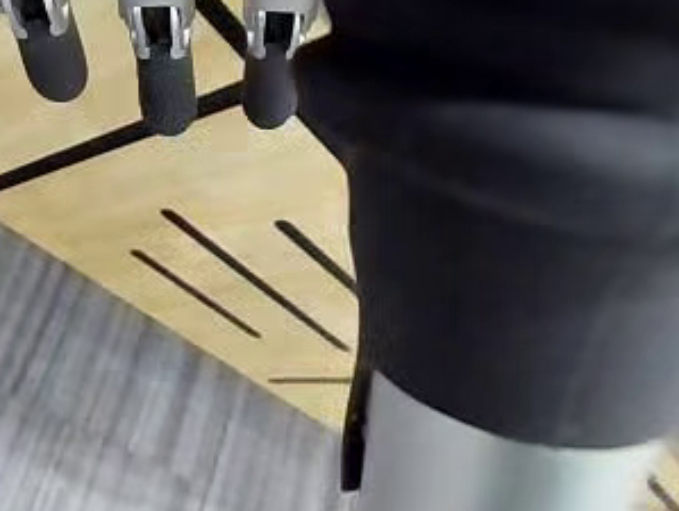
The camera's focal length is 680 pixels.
[request] Which is closer: the point at column 625, row 369, the point at column 128, row 146? Answer in a sentence.
[reply] That's the point at column 625, row 369.
[request] Would you say the point at column 107, row 282 or the point at column 571, row 339 is farther from the camera? Answer in a sentence.
[reply] It would be the point at column 107, row 282.
[request] The point at column 589, row 307 — depth? Answer in a sentence.
[reply] The point at column 589, row 307 sits about 6.5 cm away.
[request] Estimate depth: the point at column 564, row 262. Answer in a sentence.
[reply] The camera is 6.3 cm from the point at column 564, row 262.
[request] For this image, determine the depth of the point at column 203, row 178. Answer in a sentence.
[reply] That's 52.5 cm.
